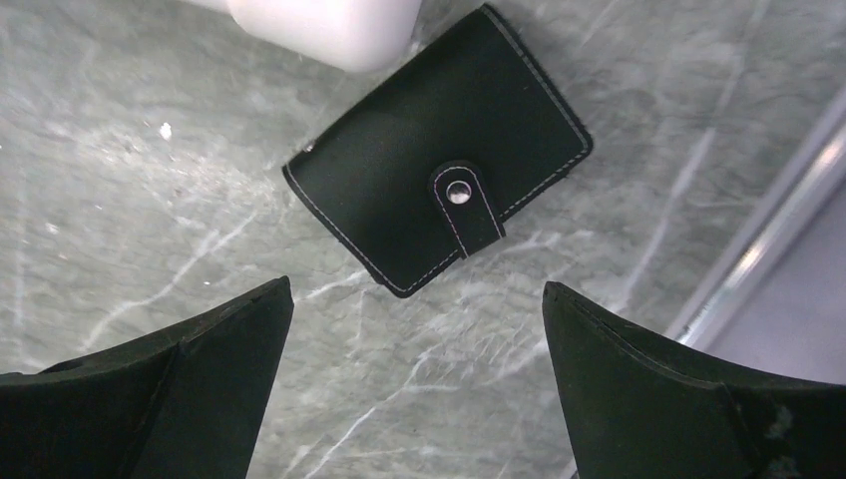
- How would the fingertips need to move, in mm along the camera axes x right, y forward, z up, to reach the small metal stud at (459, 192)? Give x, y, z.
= 17, 21, 36
